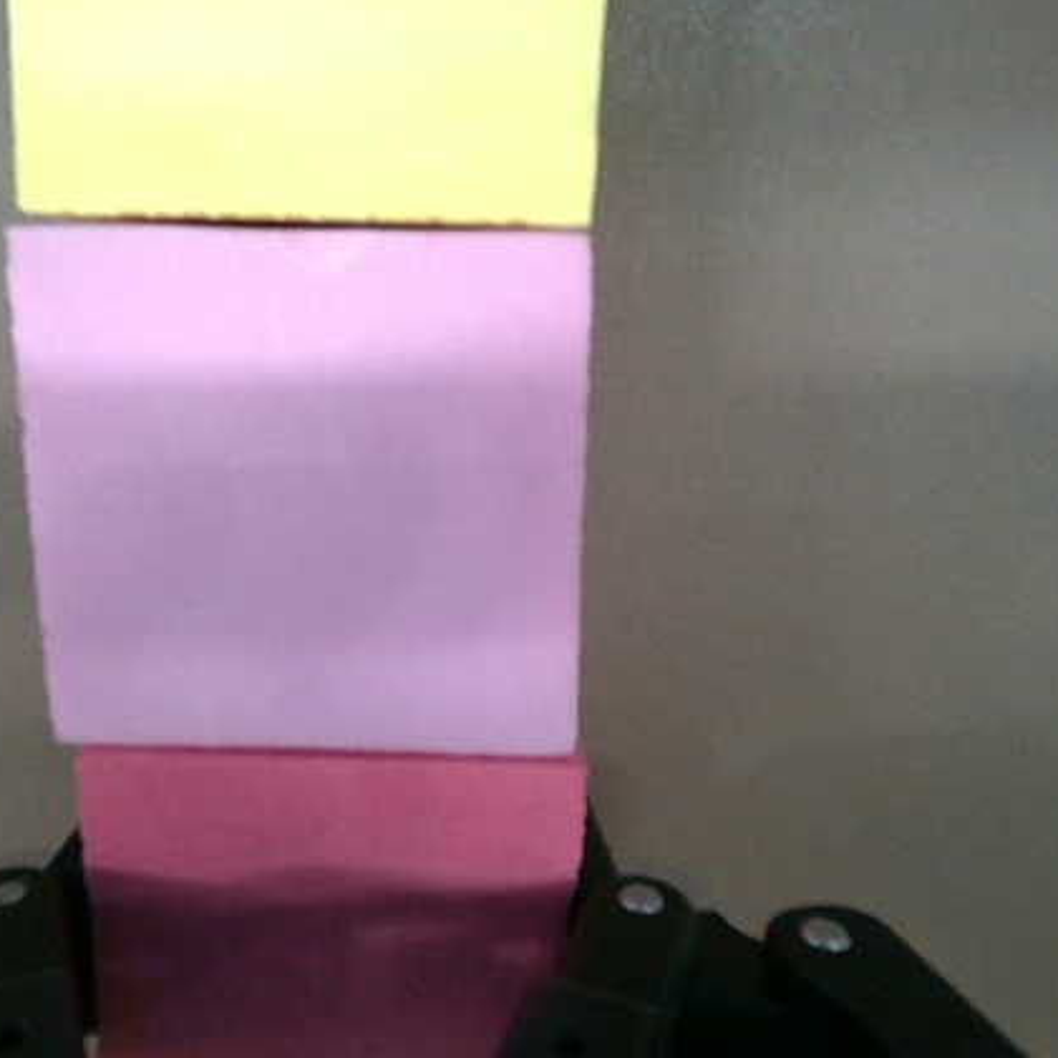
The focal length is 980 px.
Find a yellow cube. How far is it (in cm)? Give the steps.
Pixel: (308, 28)
Endpoints: (11, 39), (603, 39)
Size in the image = 603 − 11 = 592 px
Physical size ≈ 6.0 cm
Distance from the camera = focal length × physical size ÷ size in the image = 980 × 6.0 ÷ 592 = 9.9 cm
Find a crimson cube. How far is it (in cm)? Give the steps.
Pixel: (331, 860)
Endpoints: (96, 903), (565, 903)
Size in the image = 565 − 96 = 469 px
Physical size ≈ 5.8 cm
Distance from the camera = focal length × physical size ÷ size in the image = 980 × 5.8 ÷ 469 = 12.1 cm
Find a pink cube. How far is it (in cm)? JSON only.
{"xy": [301, 492], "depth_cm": 10.9}
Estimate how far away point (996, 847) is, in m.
0.175
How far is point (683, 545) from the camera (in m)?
0.165
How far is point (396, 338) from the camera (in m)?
0.106
